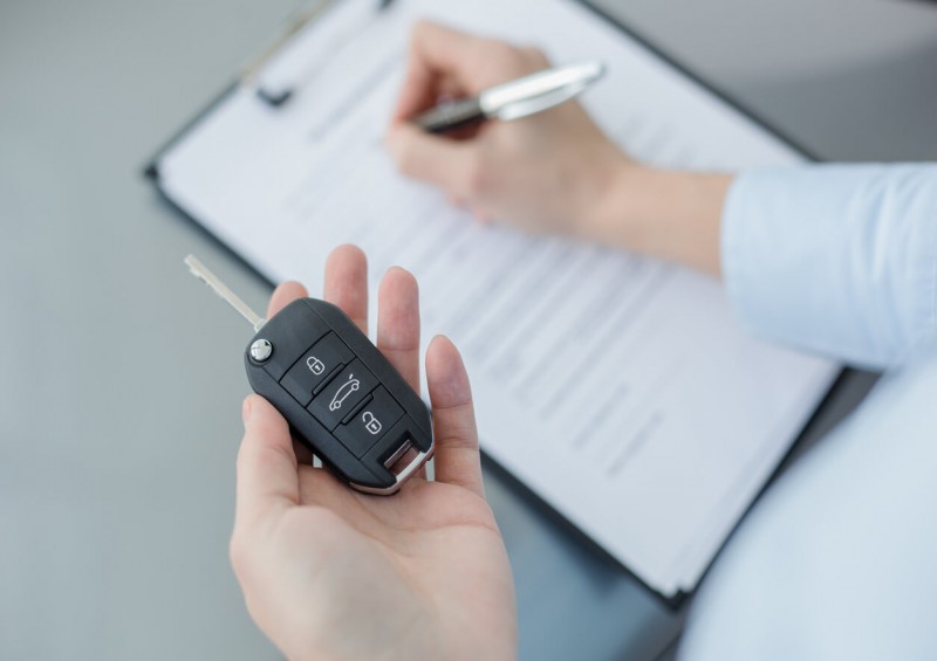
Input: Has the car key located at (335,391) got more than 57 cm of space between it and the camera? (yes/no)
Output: No.
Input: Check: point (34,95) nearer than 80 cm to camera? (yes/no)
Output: Yes.
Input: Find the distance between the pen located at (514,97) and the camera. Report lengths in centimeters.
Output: About 52.0 cm.
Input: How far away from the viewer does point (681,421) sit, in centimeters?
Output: About 50.4 cm.
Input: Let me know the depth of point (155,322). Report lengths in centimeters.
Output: About 51.9 cm.
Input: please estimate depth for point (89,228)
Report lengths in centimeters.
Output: About 53.3 cm.
